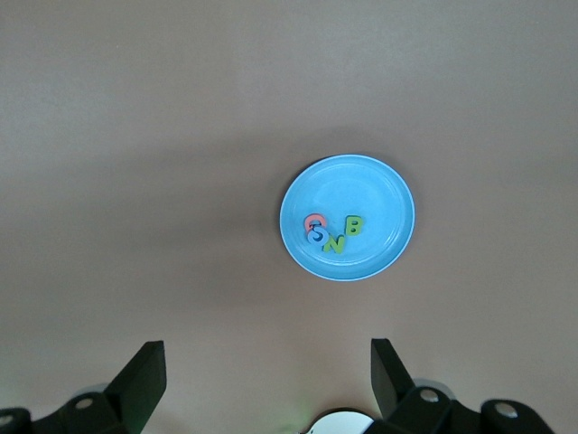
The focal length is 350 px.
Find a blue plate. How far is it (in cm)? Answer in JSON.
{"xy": [348, 210], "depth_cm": 53.0}
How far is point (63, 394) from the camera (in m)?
0.669
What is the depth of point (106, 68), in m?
0.474
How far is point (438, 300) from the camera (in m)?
0.581
